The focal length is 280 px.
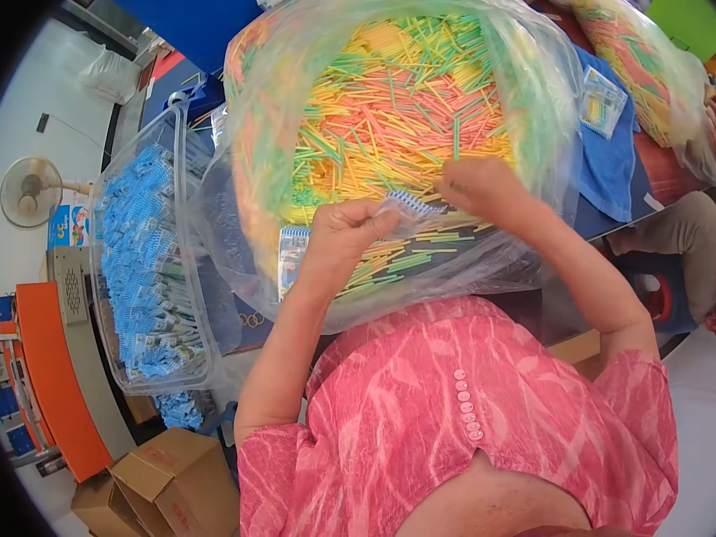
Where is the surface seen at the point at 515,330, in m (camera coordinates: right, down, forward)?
(0.194, 0.077, 0.296)

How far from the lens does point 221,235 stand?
1.145 ft

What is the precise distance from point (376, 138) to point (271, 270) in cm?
24.3

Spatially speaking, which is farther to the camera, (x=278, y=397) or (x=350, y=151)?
(x=350, y=151)

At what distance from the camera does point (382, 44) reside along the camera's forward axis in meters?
0.316

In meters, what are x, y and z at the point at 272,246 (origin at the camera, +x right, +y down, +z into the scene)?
(-0.123, -0.032, 0.382)

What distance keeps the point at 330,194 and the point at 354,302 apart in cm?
15.9

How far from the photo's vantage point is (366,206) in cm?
26.7

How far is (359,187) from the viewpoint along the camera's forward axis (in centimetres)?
38.1

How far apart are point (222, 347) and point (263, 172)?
297 millimetres

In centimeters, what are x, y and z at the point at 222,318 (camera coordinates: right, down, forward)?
(-23.5, 8.4, 43.1)

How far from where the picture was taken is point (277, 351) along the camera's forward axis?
27.6cm

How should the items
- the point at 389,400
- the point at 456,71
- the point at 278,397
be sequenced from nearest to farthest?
the point at 389,400, the point at 278,397, the point at 456,71

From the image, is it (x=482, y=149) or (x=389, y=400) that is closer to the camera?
(x=389, y=400)

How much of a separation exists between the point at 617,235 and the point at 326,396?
945 millimetres

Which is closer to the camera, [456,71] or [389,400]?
[389,400]

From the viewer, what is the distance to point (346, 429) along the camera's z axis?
7.89 inches

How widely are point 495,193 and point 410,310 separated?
0.178 metres

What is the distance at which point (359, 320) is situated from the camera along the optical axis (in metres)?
0.357

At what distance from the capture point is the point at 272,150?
331 mm

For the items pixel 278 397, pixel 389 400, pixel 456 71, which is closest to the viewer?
pixel 389 400

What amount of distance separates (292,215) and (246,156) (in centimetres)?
11.3

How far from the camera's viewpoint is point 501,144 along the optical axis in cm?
32.5
